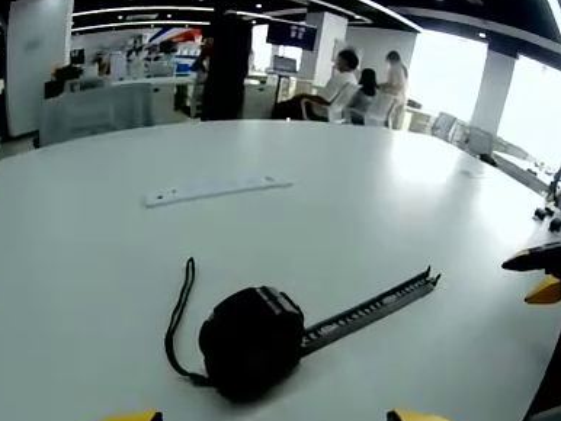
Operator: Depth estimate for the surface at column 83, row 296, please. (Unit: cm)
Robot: Roughly 30.1 centimeters.
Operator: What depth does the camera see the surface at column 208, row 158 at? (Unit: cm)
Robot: Roughly 70.4 centimeters.
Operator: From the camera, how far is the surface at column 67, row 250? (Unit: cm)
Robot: Roughly 37.1 centimeters.
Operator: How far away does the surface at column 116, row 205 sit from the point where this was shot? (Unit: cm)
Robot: Roughly 48.8 centimeters.
